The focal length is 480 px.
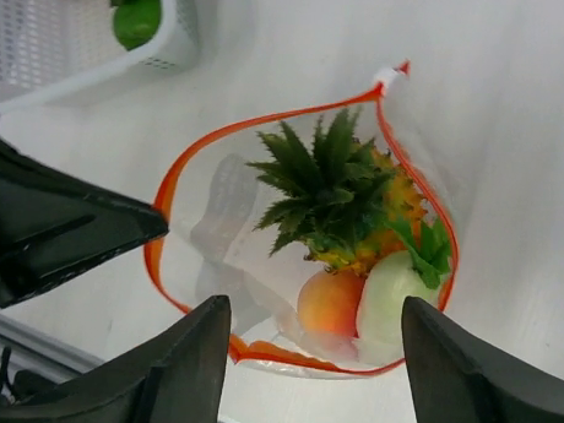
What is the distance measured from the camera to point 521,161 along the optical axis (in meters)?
0.417

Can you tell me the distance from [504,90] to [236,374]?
38.9 cm

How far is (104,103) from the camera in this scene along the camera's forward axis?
63.4 centimetres

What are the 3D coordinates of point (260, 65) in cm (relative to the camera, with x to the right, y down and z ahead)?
(-2.3, -16.0, 54.4)

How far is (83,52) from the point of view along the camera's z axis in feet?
2.141

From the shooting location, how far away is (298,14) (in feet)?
1.748

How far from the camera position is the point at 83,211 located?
25.0cm

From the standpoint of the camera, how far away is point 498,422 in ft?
0.223

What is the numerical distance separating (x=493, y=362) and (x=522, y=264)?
35.9 centimetres

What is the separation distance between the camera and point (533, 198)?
1.341 feet

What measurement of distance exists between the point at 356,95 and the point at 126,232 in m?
0.309

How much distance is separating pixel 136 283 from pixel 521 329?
1.380 ft

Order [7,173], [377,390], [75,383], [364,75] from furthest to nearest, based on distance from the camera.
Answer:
[364,75] > [377,390] > [7,173] > [75,383]

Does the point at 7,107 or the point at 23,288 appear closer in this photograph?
the point at 23,288

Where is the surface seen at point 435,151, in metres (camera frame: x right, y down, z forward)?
(0.146, -0.057, 0.450)

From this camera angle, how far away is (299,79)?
0.522 meters

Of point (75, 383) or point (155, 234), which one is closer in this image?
point (75, 383)

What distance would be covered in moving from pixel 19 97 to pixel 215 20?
22.9 cm

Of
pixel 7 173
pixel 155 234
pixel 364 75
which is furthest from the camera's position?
pixel 364 75

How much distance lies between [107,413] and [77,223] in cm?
20.1

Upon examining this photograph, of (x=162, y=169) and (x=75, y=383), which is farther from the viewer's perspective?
(x=162, y=169)

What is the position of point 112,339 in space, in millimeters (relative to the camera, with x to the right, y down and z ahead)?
(-203, 153, 581)

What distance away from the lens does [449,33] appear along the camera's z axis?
0.460 m
